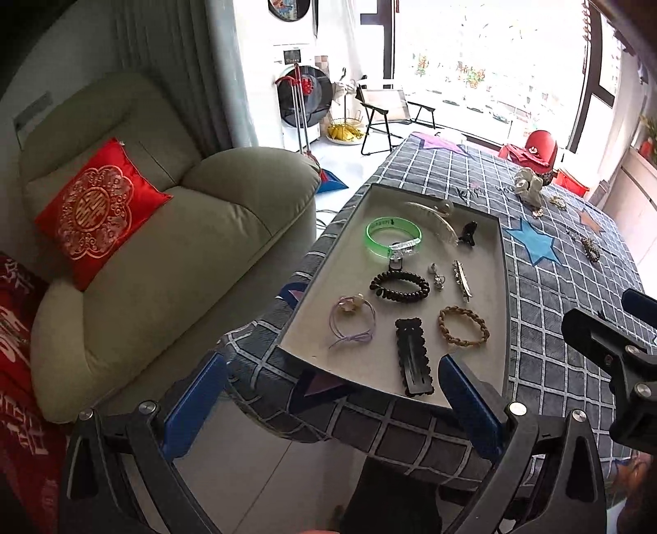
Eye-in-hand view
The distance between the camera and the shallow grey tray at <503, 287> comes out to 24.7 centimeters.
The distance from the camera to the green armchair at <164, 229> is 53.0 centimeters.
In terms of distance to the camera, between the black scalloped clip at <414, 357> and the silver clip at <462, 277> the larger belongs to the silver clip.
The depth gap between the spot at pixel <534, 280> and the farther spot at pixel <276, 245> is 34.9 centimeters.
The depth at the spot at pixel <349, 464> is 60.6 centimeters.
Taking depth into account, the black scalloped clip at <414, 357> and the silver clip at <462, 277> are 12.1 centimeters apart.
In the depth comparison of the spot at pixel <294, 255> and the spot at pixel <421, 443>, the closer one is the spot at pixel <421, 443>.
